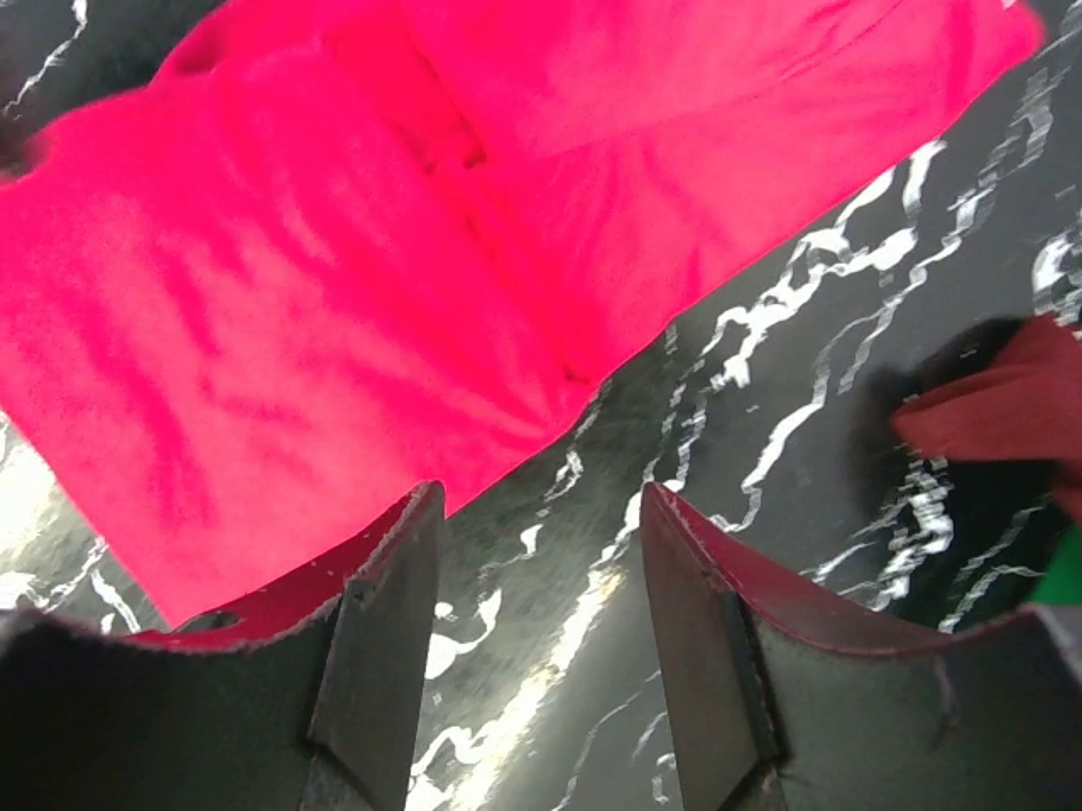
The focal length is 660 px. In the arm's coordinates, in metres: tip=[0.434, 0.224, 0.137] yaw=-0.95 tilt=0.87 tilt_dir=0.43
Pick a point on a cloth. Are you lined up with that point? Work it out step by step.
Cloth: pixel (1016, 409)
Spot straight below the gripper: (485, 457)
Error right in the image ≈ 0.214 m
Error up in the image ≈ 0.016 m
Image right, in the arm's axes = (cos(yaw), sin(yaw)) = (cos(-0.95), sin(-0.95)) = (0.582, -0.813)
Image up, in the arm's axes = (-sin(yaw), cos(yaw)) = (0.813, 0.582)
Move = error right × image right + error up × image up = 0.214 × (0.582, -0.813) + 0.016 × (0.813, 0.582) = (0.138, -0.165) m
Goal = tip + move = (0.434, 0.224) + (0.138, -0.165) = (0.572, 0.059) m
Length of the move = √(0.138² + (-0.165)²) = 0.215 m
Lined up (within 0.02 m)? 0.215 ≥ 0.02, so no
